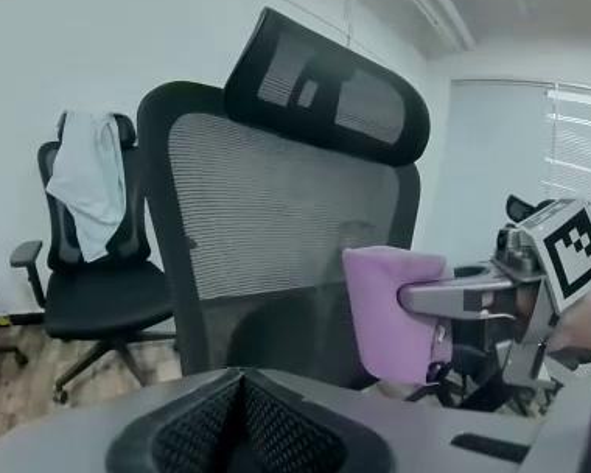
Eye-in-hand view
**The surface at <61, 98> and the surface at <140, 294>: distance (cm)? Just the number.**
98.5

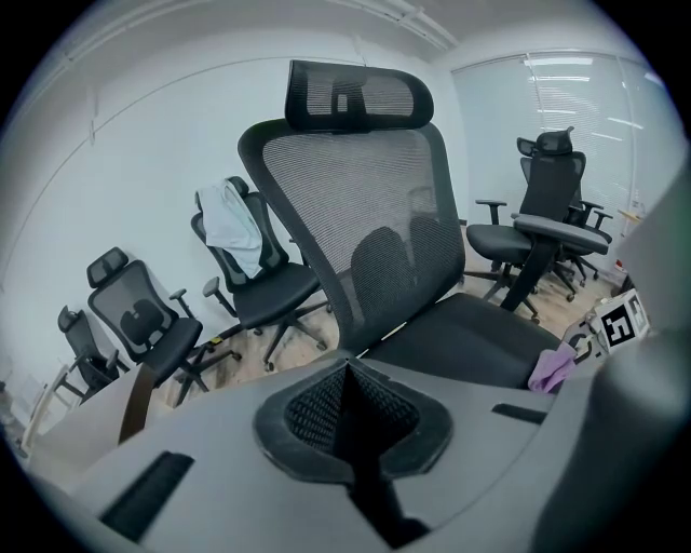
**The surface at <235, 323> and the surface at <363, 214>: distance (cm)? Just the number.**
148.4

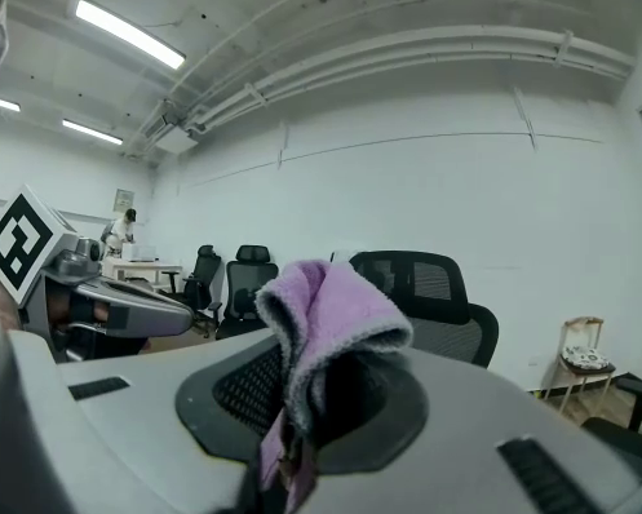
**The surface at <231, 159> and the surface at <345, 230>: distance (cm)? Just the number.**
198.4

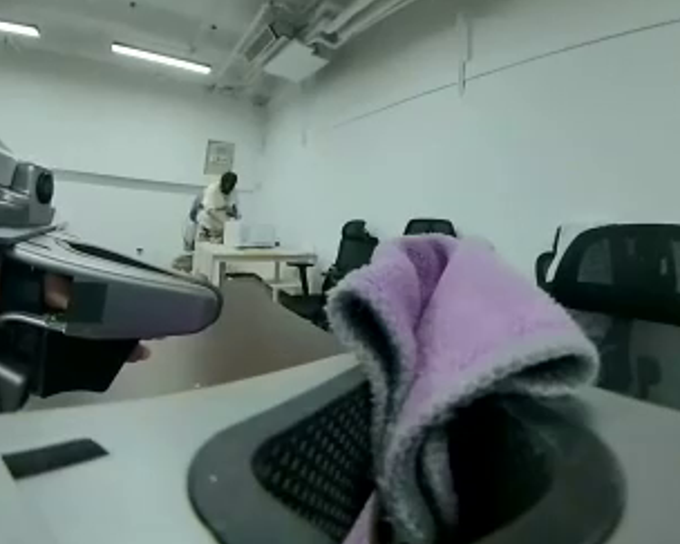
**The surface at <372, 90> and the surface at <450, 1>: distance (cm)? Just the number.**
108.4

